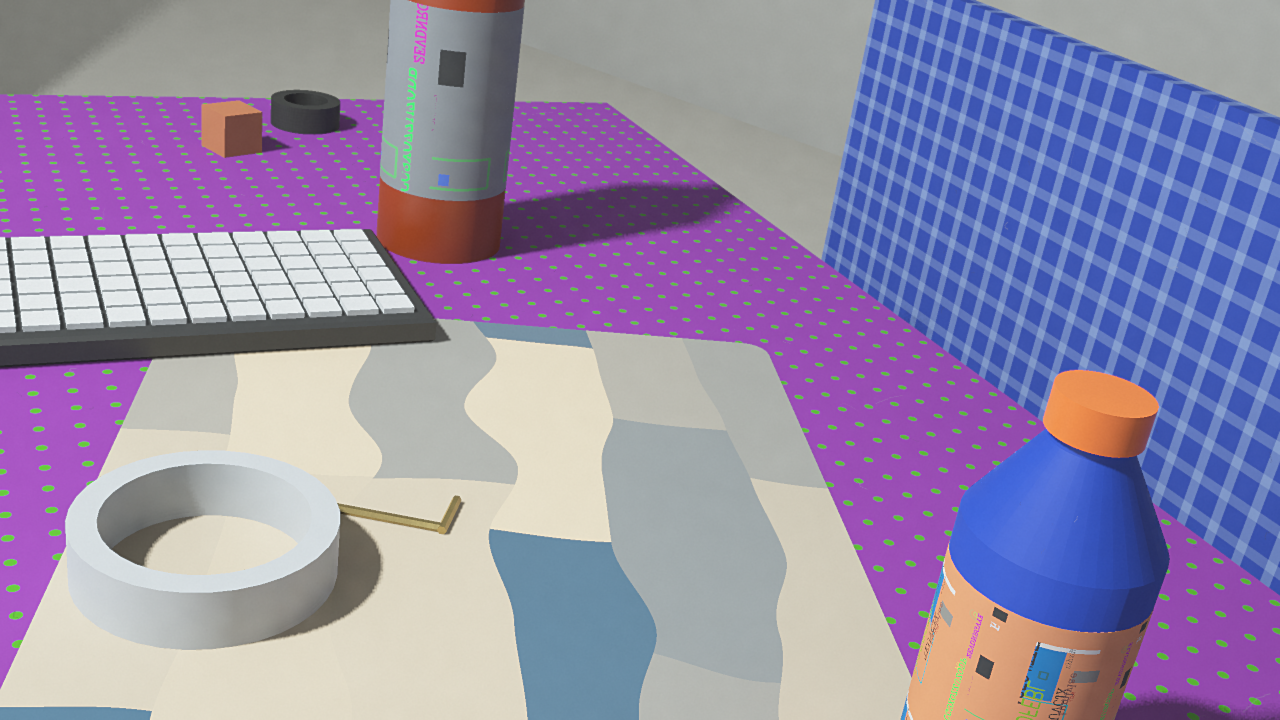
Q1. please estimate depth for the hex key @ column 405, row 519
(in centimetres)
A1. about 57.1 cm

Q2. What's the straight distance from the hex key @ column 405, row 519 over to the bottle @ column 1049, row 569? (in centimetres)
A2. about 27.3 cm

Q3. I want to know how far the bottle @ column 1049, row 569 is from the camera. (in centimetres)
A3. about 40.1 cm

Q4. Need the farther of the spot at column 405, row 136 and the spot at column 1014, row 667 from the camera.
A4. the spot at column 405, row 136

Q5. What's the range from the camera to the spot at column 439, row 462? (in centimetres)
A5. about 62.2 cm

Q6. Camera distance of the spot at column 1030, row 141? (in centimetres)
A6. about 112.3 cm

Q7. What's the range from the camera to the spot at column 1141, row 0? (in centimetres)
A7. about 294.8 cm

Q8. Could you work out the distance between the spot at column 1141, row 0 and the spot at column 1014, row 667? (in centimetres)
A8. about 283.5 cm

